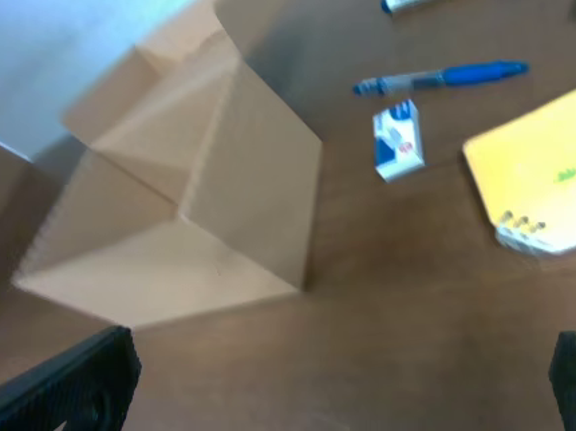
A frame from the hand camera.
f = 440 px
Lateral offset direction of the blue pen at (466, 75) relative to the TCP: left or right?
Right, that's it.
Up or down, in the image from the gripper's camera, to point the fingers at the blue pen at (466, 75)?
Move up in the image.
Along the approach direction, how far is the blue pen at (466, 75) past the fingertips?
Looks like 23.1 cm.
